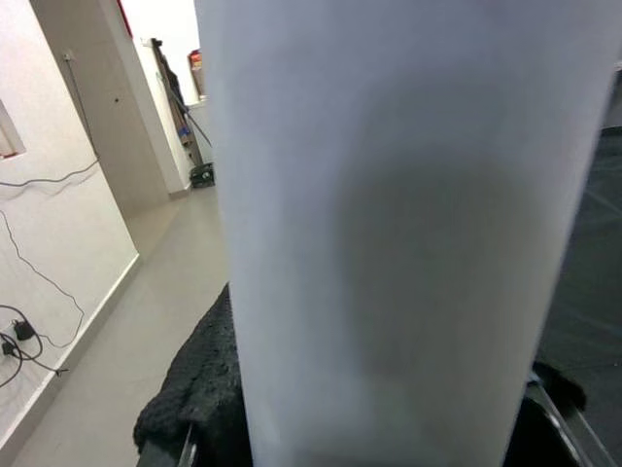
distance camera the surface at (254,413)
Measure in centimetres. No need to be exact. 6
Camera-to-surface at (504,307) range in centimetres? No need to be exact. 6
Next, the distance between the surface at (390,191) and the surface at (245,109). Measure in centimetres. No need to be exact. 2
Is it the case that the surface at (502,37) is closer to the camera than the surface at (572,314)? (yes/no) yes
